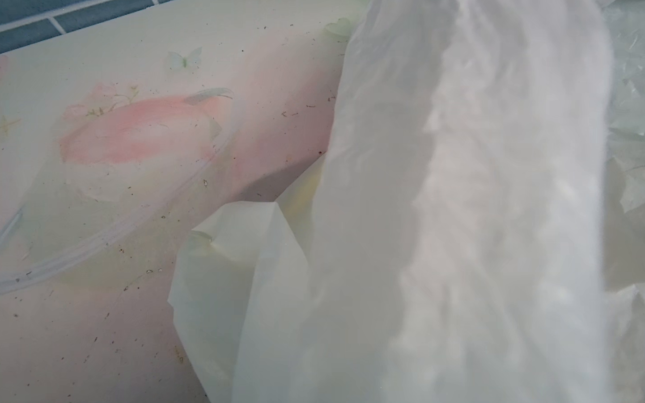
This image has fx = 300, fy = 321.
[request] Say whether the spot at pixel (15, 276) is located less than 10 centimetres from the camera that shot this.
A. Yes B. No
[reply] B. No
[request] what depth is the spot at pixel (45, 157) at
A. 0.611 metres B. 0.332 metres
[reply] B. 0.332 metres
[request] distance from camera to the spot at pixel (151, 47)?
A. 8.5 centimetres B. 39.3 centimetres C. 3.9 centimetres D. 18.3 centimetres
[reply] B. 39.3 centimetres
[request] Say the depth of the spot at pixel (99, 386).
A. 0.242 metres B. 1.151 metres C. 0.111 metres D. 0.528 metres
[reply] A. 0.242 metres
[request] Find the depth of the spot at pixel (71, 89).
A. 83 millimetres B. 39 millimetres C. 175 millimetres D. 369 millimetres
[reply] D. 369 millimetres
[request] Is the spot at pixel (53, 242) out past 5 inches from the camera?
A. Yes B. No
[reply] A. Yes
